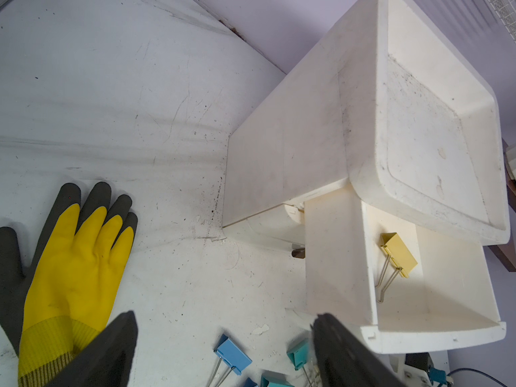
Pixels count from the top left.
Q1. Find how much the blue binder clip at (228, 352) is above or below the end effector axis, per the wrist camera. Answer in a sentence.
A1. Aligning the fingers with the blue binder clip at (228, 352), as seen in the wrist camera, takes a vertical move of 23.6 cm down.

Q2. Depth of the blue binder clip at (228, 352) from the viewer? Answer in a sentence.
A2. From the lens, the blue binder clip at (228, 352) is about 31.7 cm away.

